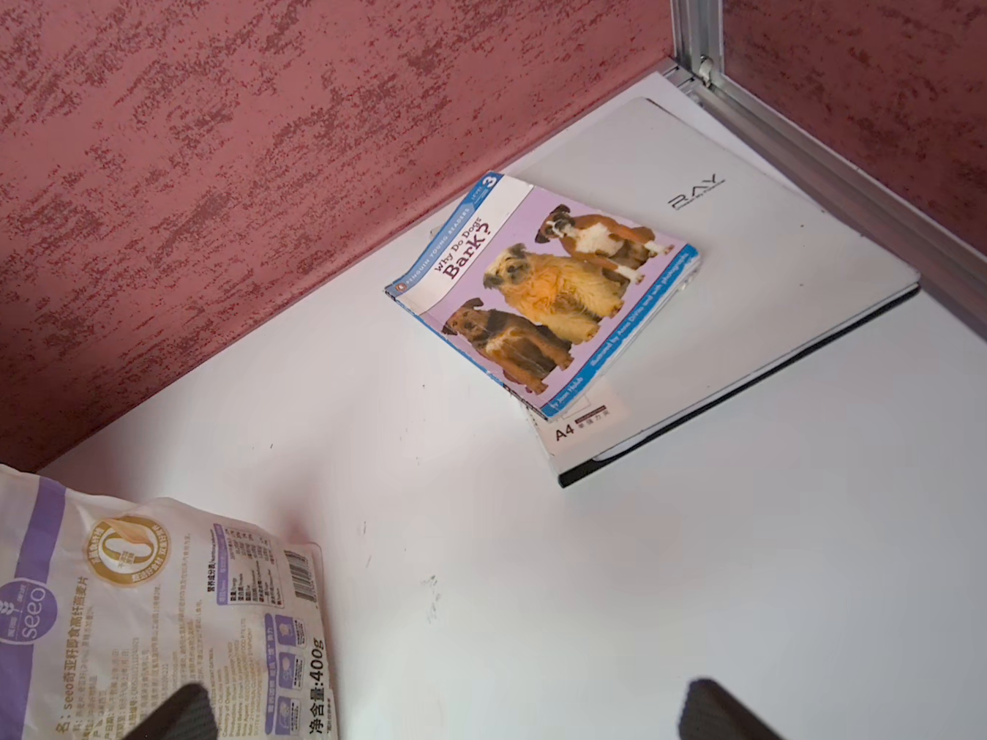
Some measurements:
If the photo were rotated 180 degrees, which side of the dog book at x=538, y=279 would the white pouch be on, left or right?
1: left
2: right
2

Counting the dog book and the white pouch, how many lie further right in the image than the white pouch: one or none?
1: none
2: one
2

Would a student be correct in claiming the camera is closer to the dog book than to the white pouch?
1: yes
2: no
2

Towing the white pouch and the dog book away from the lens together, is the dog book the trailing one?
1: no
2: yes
1

